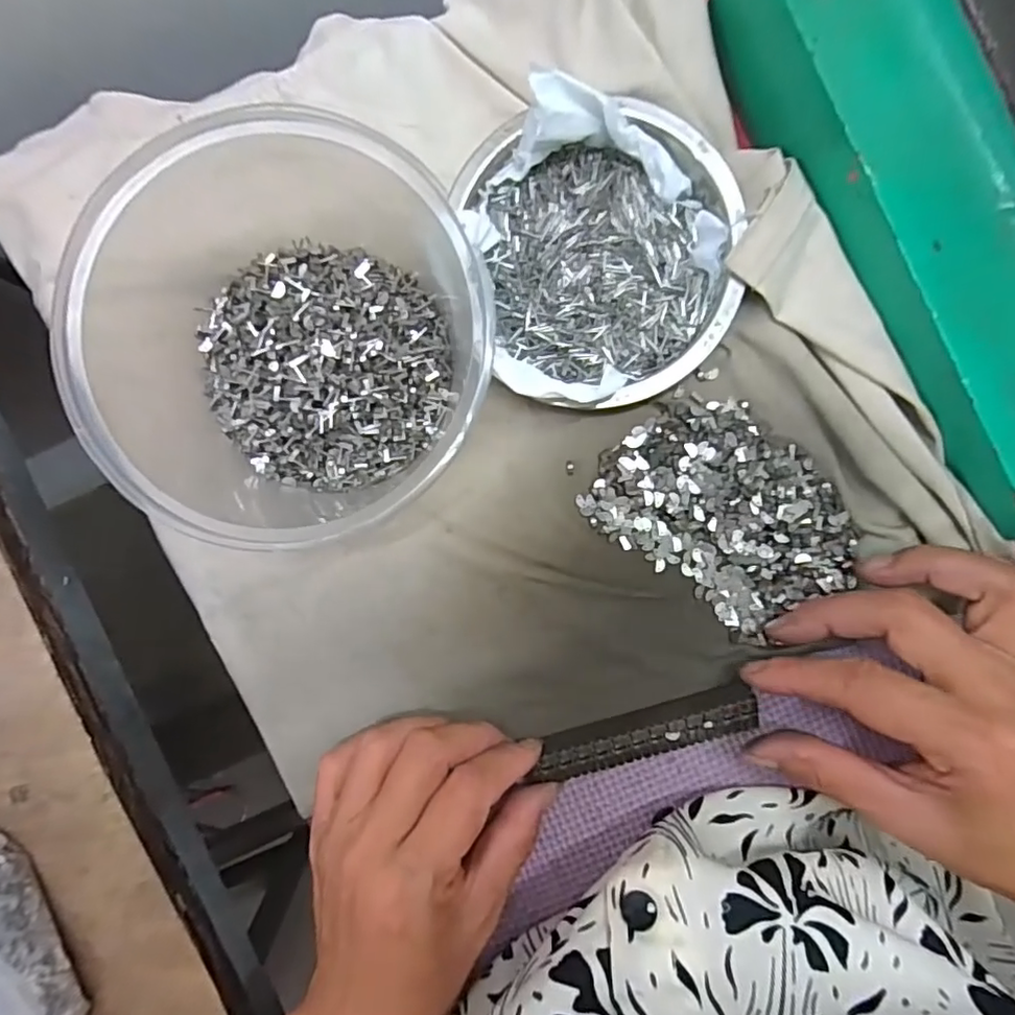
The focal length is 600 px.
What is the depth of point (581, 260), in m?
0.228
